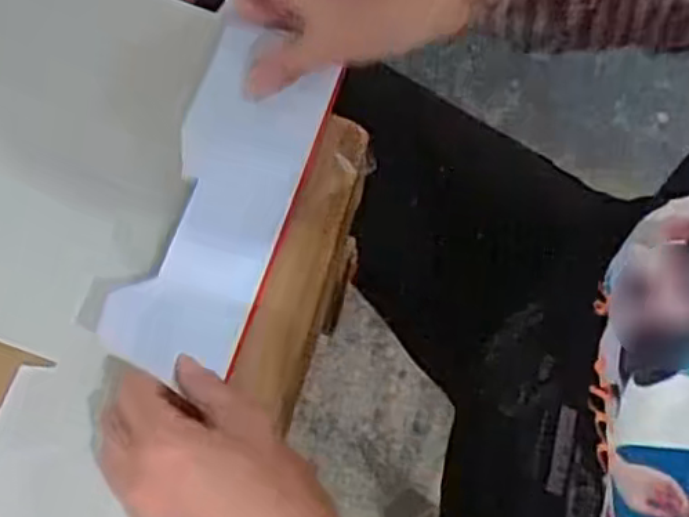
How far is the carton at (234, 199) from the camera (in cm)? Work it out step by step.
Opposite edges: (271, 33), (130, 363)
Actual span ≈ 19.8 cm
Span in pixels = sqrt((271 - 130)^2 + (363 - 33)^2) = 359 px
Focal length ≈ 820 px
Distance from the camera = focal length * actual span / span in pixels = 820 * 19.8 / 359 = 45.2 cm
